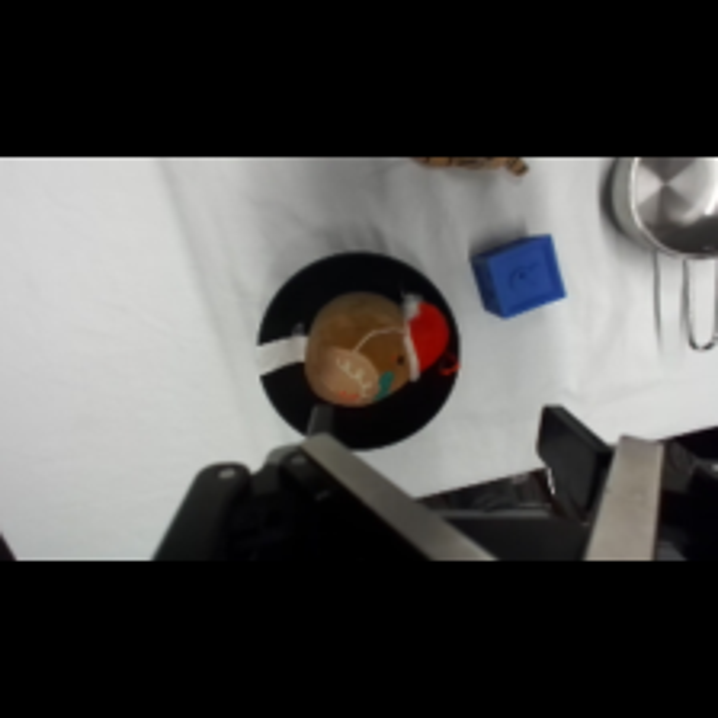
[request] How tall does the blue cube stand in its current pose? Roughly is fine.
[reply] 2 inches.
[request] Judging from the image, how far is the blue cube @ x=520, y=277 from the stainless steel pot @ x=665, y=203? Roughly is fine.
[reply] 6 inches.
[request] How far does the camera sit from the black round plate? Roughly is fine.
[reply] 14 inches.
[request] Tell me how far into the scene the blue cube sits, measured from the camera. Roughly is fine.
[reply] 13 inches.
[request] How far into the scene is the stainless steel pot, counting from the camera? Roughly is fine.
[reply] 14 inches.
